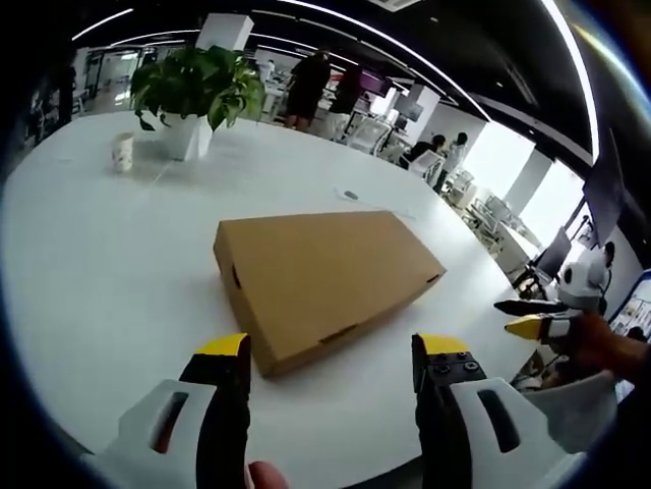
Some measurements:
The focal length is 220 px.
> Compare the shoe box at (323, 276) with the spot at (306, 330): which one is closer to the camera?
spot at (306, 330)
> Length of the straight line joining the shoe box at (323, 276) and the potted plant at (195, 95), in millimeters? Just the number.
447
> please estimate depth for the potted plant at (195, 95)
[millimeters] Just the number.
298
